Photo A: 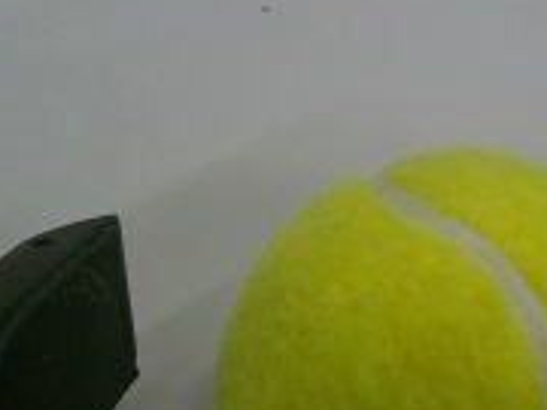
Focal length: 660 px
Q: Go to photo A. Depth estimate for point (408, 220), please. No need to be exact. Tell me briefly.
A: Roughly 74 mm.
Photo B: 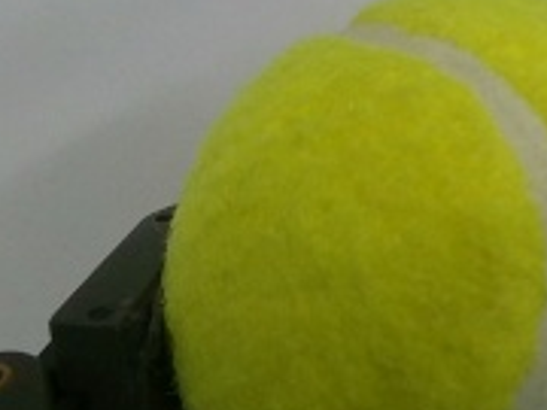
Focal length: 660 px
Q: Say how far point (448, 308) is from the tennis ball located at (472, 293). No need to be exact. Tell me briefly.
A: Just about 2 mm.
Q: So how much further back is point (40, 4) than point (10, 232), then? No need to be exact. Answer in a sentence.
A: I'd say 23 mm.
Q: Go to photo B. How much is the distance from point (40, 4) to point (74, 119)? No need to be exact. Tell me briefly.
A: 30 mm or so.
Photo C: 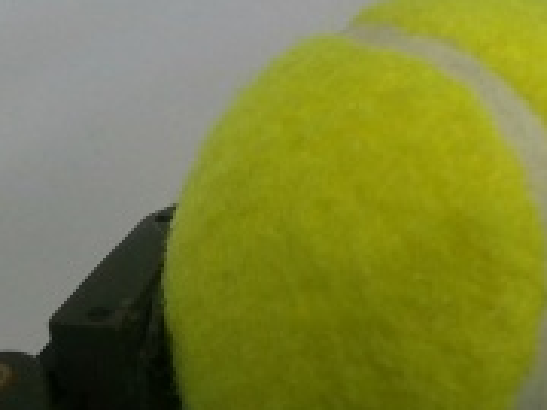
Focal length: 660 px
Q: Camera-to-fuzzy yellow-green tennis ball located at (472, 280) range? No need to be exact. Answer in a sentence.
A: It's about 40 mm away.
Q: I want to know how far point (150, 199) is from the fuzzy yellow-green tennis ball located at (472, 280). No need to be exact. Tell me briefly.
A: Close to 145 mm.
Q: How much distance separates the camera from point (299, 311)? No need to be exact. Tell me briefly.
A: Maybe 46 mm.
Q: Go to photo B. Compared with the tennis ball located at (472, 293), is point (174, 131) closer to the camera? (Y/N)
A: N
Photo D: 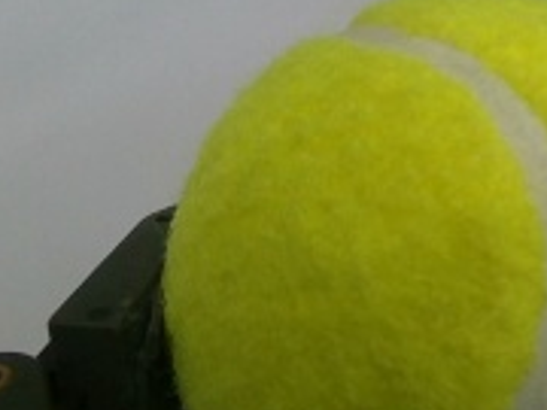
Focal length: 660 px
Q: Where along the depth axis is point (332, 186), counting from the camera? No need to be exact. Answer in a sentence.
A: I'd estimate 45 mm.
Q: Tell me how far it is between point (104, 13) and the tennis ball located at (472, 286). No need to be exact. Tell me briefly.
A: 279 mm or so.
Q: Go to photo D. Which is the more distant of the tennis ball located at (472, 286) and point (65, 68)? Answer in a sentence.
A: Point (65, 68) is the more distant one.
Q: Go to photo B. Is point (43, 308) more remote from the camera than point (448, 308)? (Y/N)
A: Y
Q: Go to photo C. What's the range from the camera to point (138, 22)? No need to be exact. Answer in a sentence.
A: The depth is 202 mm.
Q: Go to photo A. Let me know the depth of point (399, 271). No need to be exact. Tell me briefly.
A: 70 mm or so.
